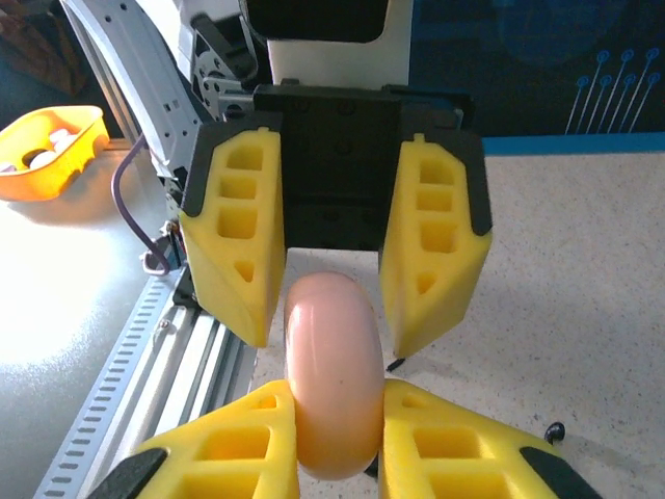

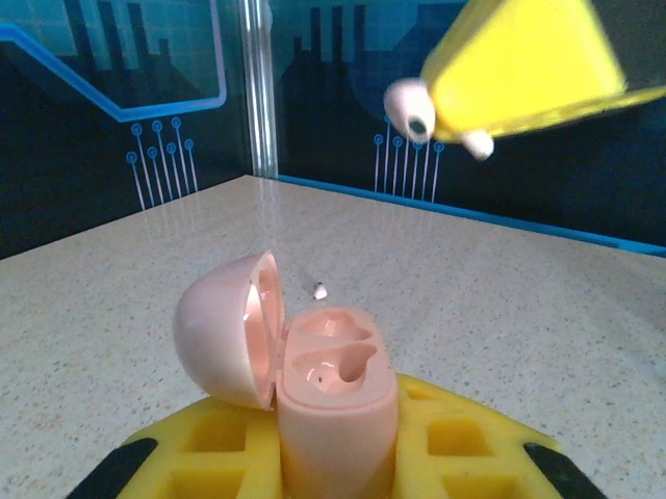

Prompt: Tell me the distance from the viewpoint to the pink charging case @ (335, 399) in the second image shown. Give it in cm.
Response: 6.1 cm

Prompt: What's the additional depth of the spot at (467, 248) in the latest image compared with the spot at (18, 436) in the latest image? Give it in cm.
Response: 25.0 cm

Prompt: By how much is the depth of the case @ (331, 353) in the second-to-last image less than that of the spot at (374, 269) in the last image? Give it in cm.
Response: 39.3 cm

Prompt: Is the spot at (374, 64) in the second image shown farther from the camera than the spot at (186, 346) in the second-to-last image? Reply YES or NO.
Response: YES

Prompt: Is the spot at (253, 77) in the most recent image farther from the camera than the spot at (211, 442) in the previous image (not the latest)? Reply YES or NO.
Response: YES

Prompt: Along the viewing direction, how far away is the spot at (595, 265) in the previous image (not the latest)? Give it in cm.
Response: 50.3 cm

